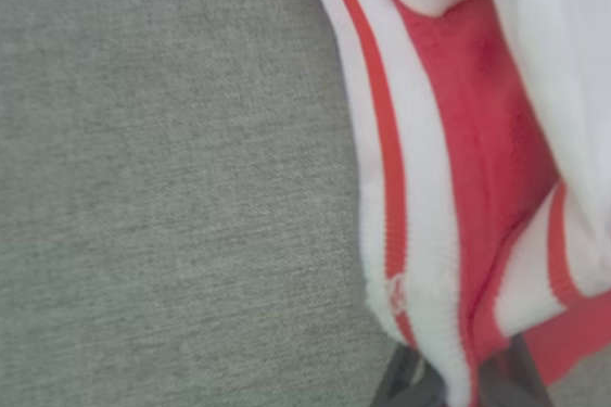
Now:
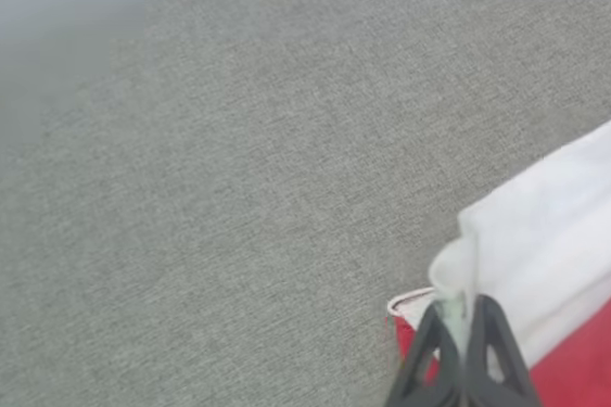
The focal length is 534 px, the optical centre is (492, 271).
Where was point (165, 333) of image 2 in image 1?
out of view
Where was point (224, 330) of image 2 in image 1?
out of view
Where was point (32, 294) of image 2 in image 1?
out of view
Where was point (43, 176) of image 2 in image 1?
out of view
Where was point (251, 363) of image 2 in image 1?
out of view
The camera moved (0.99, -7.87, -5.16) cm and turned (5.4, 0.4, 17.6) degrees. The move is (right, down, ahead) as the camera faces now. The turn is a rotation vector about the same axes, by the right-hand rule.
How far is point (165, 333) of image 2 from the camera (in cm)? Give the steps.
In image 1: out of view, so can't triangulate
Estimated depth ≈ 21.3 cm
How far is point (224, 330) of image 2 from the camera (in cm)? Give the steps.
In image 1: out of view, so can't triangulate
Estimated depth ≈ 21.4 cm
